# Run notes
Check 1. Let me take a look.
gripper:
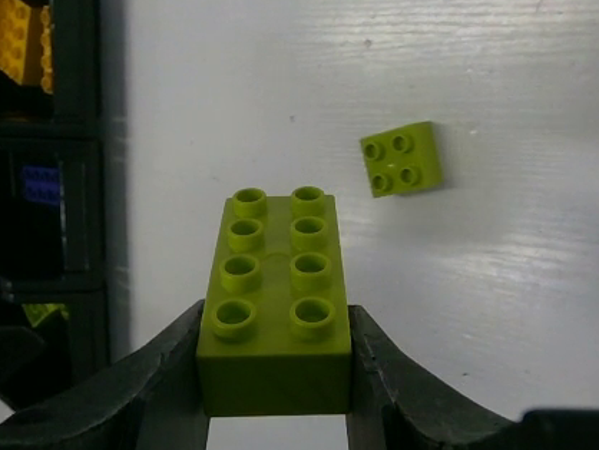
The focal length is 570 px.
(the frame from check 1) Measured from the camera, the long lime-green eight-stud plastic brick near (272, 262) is 6 in away.
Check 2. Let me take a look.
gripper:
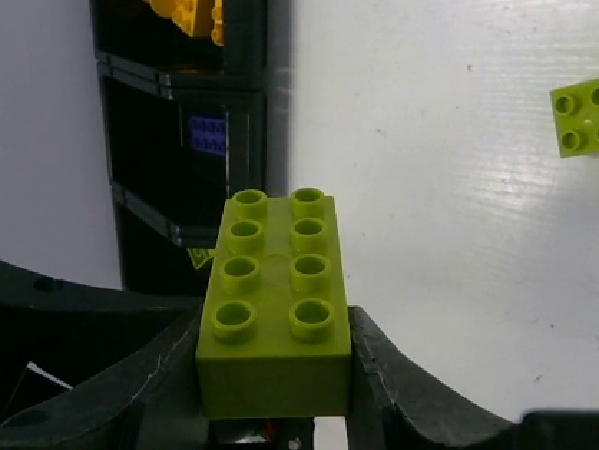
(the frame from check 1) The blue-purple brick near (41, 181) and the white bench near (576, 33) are 17 in apart.
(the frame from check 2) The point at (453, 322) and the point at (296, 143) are 7 in apart.
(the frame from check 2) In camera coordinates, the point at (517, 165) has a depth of 12 in.
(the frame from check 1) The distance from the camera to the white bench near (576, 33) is 9 in.
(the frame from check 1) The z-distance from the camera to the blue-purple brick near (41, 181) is 19 in.
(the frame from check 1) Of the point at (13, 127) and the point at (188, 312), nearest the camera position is the point at (188, 312).
